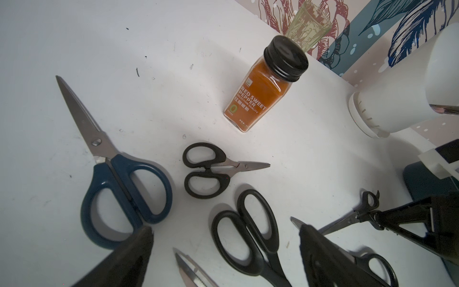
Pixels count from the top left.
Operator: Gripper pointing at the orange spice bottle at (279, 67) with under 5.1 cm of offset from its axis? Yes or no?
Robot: No.
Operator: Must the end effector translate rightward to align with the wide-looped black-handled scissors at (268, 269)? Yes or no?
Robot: Yes.
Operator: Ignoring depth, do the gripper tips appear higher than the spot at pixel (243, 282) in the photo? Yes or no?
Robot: Yes.
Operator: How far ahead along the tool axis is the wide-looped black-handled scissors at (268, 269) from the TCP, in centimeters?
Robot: 2.7 cm.
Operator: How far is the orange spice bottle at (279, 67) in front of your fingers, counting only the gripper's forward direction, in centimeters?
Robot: 9.8 cm.
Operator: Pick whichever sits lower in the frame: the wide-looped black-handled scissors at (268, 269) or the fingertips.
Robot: The wide-looped black-handled scissors at (268, 269).
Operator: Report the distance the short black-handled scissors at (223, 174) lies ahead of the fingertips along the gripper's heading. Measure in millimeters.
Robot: 87 mm.
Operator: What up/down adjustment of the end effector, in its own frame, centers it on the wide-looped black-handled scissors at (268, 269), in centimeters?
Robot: Down 9.4 cm.
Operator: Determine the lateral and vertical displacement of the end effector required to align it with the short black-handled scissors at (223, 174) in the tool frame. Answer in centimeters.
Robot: Left 0.4 cm and down 2.9 cm.
